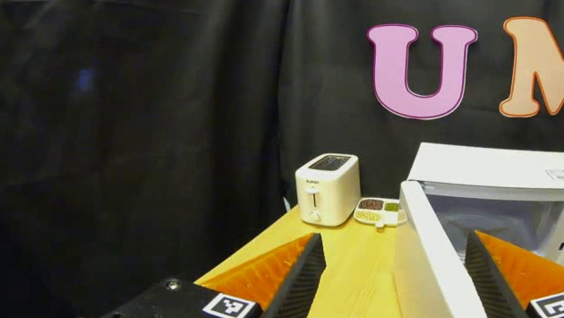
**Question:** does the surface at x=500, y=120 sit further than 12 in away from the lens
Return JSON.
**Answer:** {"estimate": true}

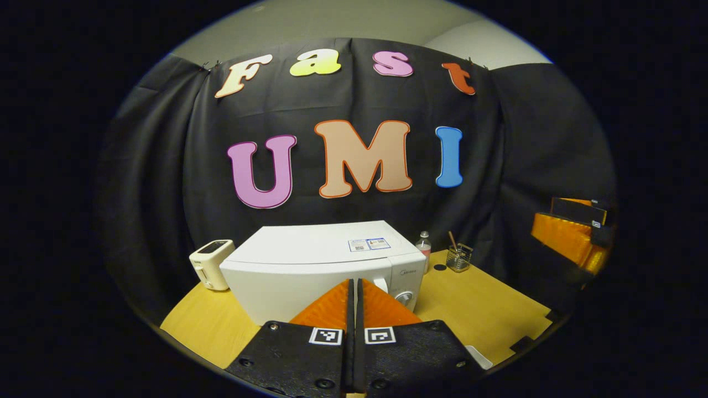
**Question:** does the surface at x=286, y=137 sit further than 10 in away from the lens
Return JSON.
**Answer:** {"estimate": true}

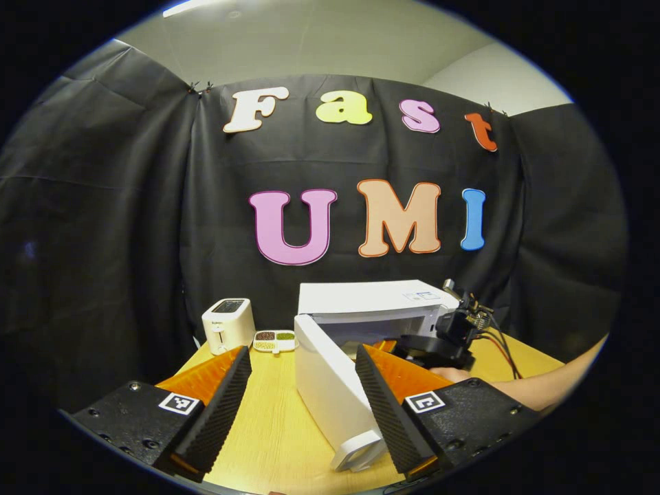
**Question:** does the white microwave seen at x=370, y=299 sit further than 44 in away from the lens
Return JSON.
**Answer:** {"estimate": false}

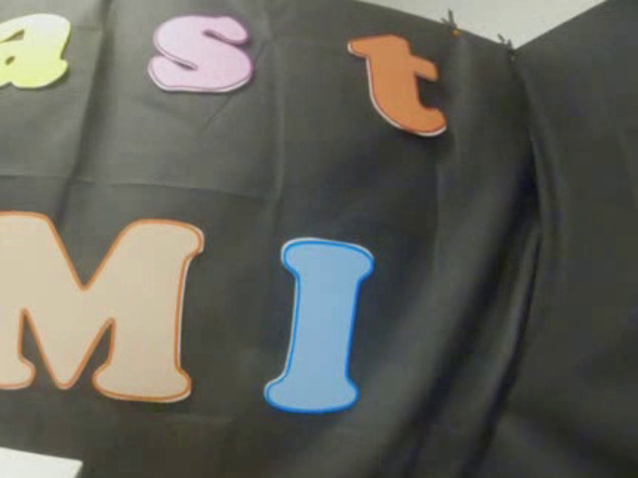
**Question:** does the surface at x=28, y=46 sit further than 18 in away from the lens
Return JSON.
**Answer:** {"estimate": true}

